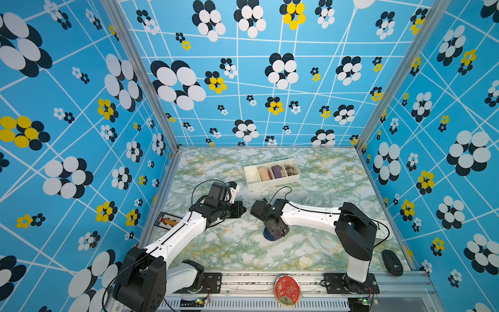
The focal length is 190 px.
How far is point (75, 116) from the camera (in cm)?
58.1
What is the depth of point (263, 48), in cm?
83.2
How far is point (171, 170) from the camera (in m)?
1.14
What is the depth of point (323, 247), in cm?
84.0
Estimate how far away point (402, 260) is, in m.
0.80
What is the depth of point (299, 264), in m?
0.80
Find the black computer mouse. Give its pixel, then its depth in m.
(392, 263), 0.776 m
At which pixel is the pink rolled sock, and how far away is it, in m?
(264, 175), 1.017 m
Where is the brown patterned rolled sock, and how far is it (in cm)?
(289, 169), 104.9 cm
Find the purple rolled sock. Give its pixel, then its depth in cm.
(276, 169), 104.8 cm
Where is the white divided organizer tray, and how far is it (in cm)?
(262, 173), 102.2 cm
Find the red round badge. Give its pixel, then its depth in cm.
(287, 290), 70.6 cm
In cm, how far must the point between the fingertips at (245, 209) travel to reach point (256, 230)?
12.9
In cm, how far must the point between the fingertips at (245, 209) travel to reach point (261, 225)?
12.9
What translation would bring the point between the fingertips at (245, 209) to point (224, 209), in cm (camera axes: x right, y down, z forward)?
-7.3, -3.1, -13.2
